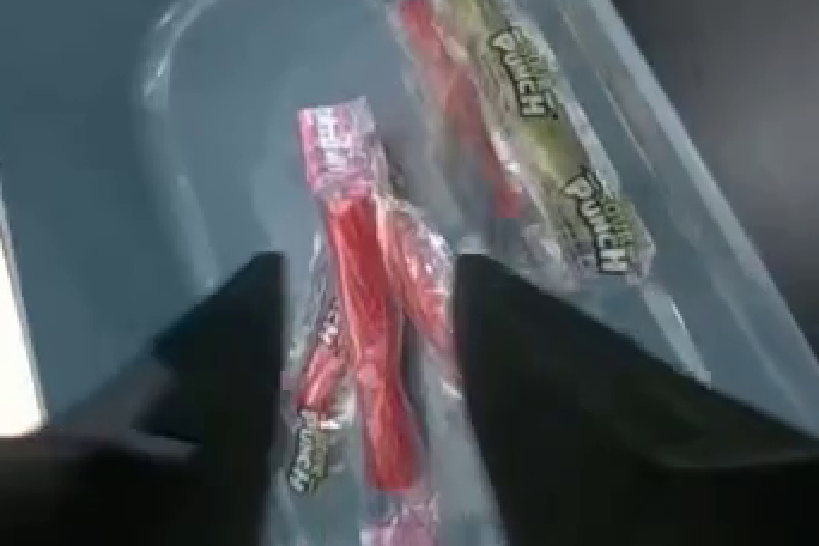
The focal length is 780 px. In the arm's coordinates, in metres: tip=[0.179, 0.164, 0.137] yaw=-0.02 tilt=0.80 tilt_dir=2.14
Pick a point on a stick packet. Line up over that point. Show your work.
Stick packet: pixel (350, 348)
Spot straight below the gripper: (575, 342)
Gap right in the image ≈ -0.062 m
Gap up in the image ≈ -0.001 m
Image right, in the arm's axes = (cos(yaw), sin(yaw)) = (cos(-0.02), sin(-0.02)) = (1.000, -0.020)
Image up, in the arm's axes = (-sin(yaw), cos(yaw)) = (0.020, 1.000)
Move = gap right × image right + gap up × image up = -0.062 × (1.000, -0.020) + (-0.001) × (0.020, 1.000) = (-0.062, 0.000) m
New position = tip + move = (0.179, 0.164) + (-0.062, 0.000) = (0.117, 0.164) m
Distance to move = √((-0.062)² + 0.000²) = 0.062 m
Lined up before moving (within 0.02 m)? 0.062 ≥ 0.02, so no
